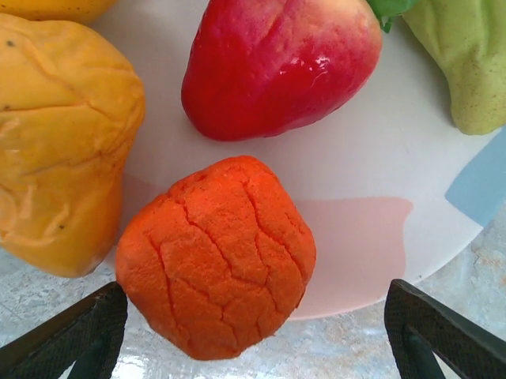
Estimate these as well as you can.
<question>To push the smooth yellow toy fruit at (73, 106) away from the wrinkled orange toy fruit at (215, 258), should I put my hand on the left or right side of the smooth yellow toy fruit at (73, 106), as seen from the camera?</question>
<answer>Right.</answer>
<question>To put the smooth yellow toy fruit at (73, 106) on the opposite side of the wrinkled orange toy fruit at (215, 258) in the camera's view, should it be moved left or right?</question>
<answer>Right.</answer>
<question>If this photo were flipped upside down, would the wrinkled orange toy fruit at (215, 258) appear above the smooth yellow toy fruit at (73, 106)?</question>
<answer>Yes.</answer>
